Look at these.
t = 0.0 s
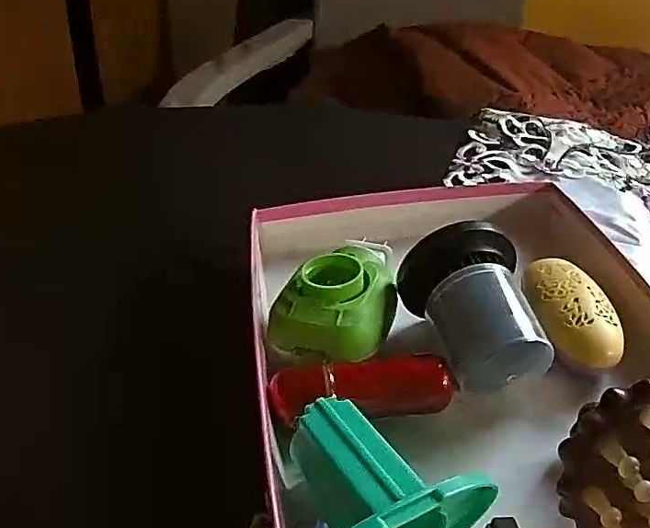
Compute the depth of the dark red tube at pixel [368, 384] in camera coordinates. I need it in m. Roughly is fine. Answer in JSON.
{"estimate_m": 0.22}
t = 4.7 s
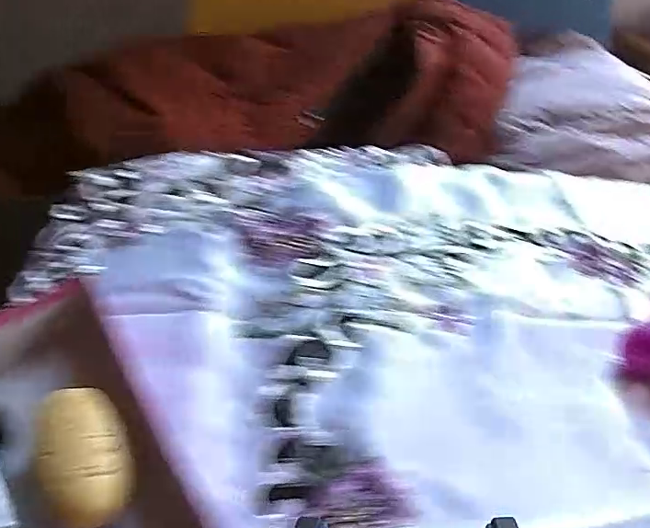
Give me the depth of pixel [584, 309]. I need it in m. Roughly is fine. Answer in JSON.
{"estimate_m": 0.34}
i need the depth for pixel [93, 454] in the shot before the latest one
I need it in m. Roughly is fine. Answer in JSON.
{"estimate_m": 0.22}
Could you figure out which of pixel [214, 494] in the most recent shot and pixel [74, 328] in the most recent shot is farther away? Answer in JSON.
{"estimate": "pixel [74, 328] in the most recent shot"}
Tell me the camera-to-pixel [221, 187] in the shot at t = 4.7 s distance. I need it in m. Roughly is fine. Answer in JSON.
{"estimate_m": 0.44}
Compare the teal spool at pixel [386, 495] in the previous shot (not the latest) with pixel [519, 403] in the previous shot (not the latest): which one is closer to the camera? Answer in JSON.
{"estimate": "teal spool at pixel [386, 495] in the previous shot (not the latest)"}
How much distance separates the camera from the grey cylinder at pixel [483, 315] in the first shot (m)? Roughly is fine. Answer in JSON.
{"estimate_m": 0.22}
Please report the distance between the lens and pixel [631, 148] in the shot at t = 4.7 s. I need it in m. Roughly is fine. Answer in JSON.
{"estimate_m": 0.60}
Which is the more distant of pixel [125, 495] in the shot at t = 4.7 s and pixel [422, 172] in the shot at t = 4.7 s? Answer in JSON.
{"estimate": "pixel [422, 172] in the shot at t = 4.7 s"}
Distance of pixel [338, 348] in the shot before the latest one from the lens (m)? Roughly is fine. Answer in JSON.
{"estimate_m": 0.23}
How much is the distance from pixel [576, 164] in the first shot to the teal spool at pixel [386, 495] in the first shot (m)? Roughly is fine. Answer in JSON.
{"estimate_m": 0.36}
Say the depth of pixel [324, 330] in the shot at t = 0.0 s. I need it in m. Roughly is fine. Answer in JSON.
{"estimate_m": 0.23}
